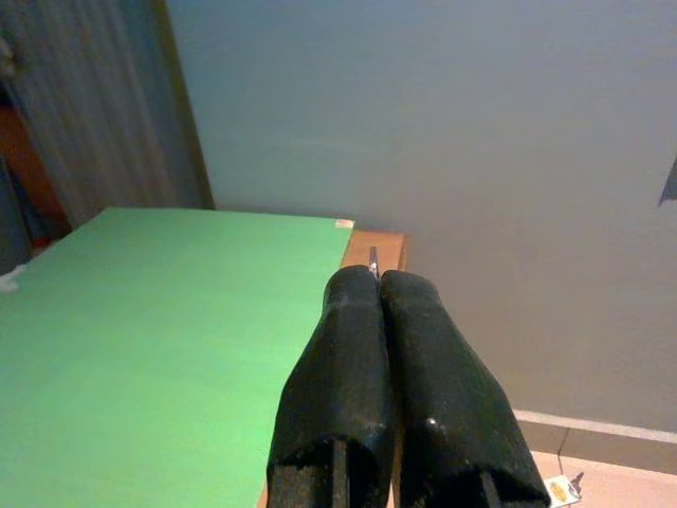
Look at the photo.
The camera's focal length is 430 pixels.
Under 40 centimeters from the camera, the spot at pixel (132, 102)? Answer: no
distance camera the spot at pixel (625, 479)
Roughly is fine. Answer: The distance from the camera to the spot at pixel (625, 479) is 83 centimeters.
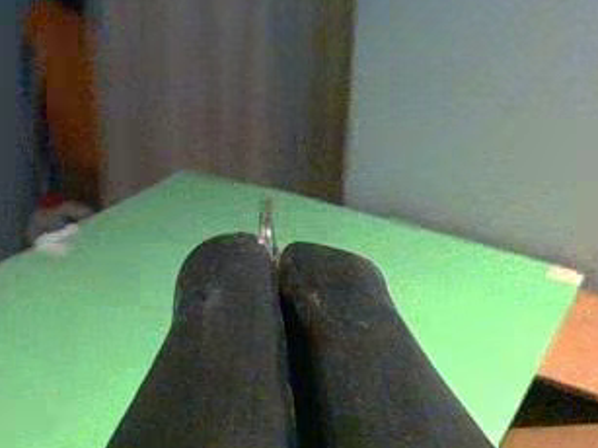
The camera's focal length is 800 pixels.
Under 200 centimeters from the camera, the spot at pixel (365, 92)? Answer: yes
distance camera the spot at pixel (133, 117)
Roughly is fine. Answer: The distance from the camera to the spot at pixel (133, 117) is 112 centimeters.
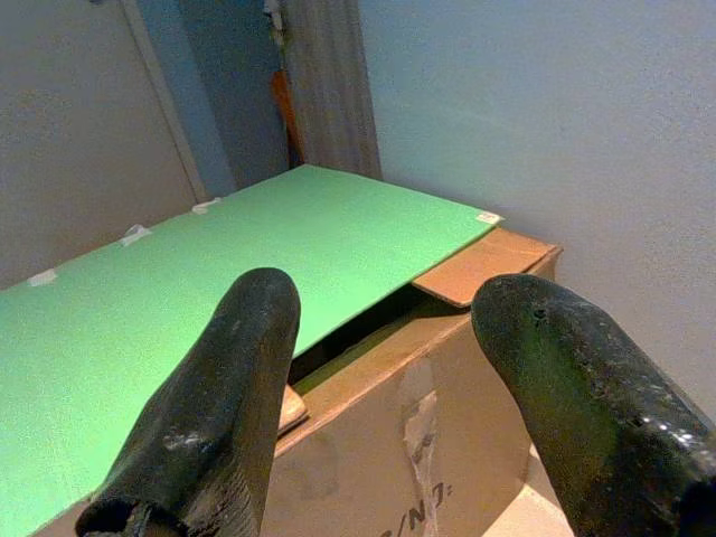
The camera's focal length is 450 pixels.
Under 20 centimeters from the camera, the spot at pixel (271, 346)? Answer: yes
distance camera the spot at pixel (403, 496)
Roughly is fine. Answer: The distance from the camera to the spot at pixel (403, 496) is 48 centimeters.
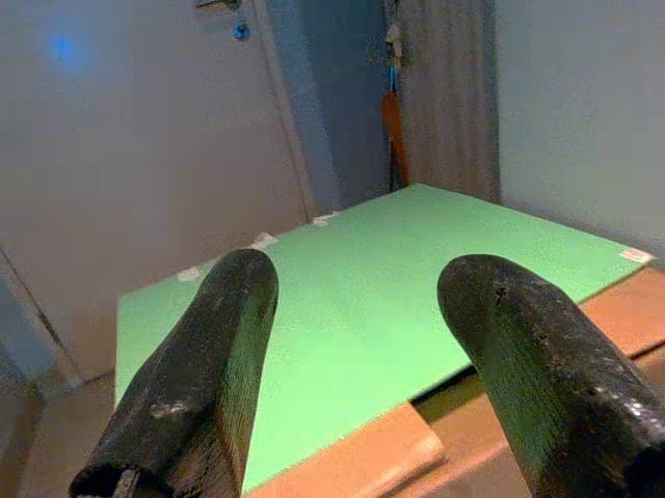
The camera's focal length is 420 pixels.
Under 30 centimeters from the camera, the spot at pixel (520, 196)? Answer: no
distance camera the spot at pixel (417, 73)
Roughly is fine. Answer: The distance from the camera to the spot at pixel (417, 73) is 97 centimeters.
